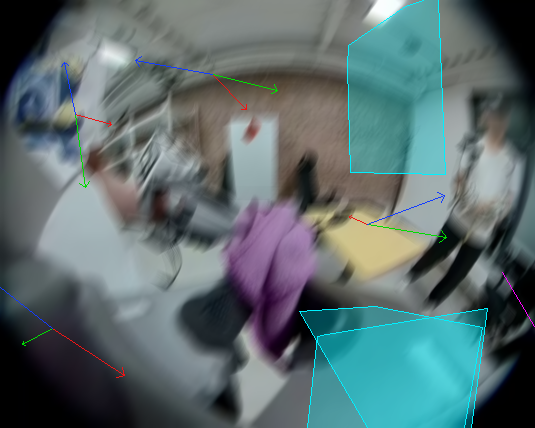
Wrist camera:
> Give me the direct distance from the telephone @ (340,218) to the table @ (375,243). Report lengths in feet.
Best guess: 0.7 feet.
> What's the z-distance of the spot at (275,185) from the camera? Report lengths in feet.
Approximately 6.5 feet.
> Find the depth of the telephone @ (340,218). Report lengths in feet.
About 2.1 feet from the camera.
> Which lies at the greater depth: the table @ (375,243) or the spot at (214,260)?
Looks like the spot at (214,260).
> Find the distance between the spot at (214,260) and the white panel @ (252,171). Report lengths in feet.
roughly 3.6 feet
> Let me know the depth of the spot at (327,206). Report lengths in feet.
Close to 3.7 feet.
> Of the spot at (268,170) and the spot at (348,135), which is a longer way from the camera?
The spot at (348,135) is further.
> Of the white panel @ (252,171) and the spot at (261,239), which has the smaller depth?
Looks like the spot at (261,239).
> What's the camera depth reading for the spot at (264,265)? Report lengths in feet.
Its depth is about 0.3 feet.
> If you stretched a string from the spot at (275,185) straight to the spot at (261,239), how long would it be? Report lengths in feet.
Best guess: 6.4 feet.
